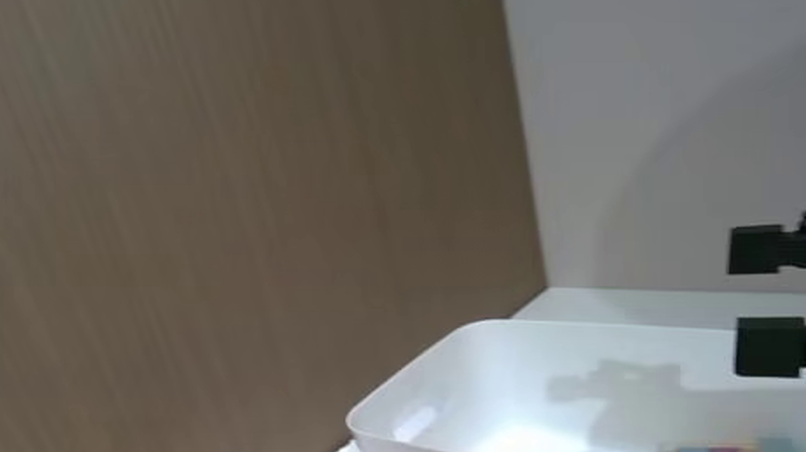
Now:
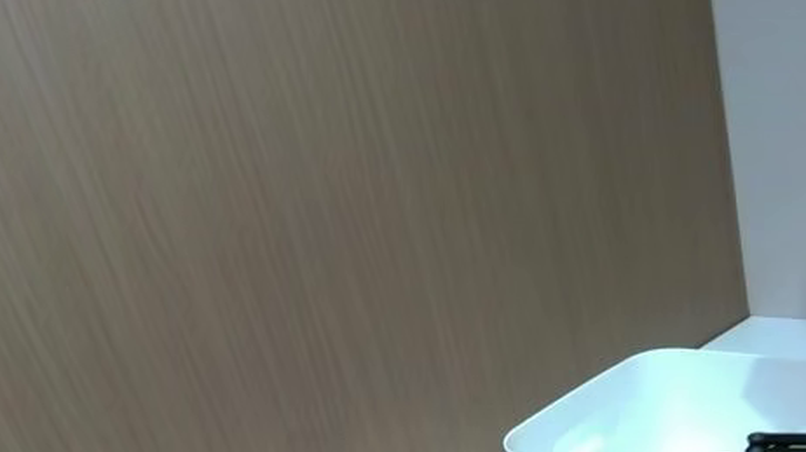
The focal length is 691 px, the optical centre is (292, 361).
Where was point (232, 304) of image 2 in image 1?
[56, 294]
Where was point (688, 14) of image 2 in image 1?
[488, 7]
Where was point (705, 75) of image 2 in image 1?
[505, 65]
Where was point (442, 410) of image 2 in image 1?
[283, 394]
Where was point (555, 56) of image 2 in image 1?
[374, 39]
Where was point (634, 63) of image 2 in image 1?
[444, 50]
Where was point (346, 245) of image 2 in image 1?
[177, 227]
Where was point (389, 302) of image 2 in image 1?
[225, 286]
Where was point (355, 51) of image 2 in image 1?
[175, 22]
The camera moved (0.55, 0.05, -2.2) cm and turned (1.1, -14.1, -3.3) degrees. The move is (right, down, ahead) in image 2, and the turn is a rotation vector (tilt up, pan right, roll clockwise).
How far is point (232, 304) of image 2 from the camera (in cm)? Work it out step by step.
Same point in image 1: (56, 294)
Lens distortion: small
Without the rotation = (56, 294) rotated by (-1.1, 14.1, 3.3) degrees = (238, 302)
Shift in x = 238 - 232 = 6 px, too small to triangulate
Depth by eye ≈ 55.6 cm
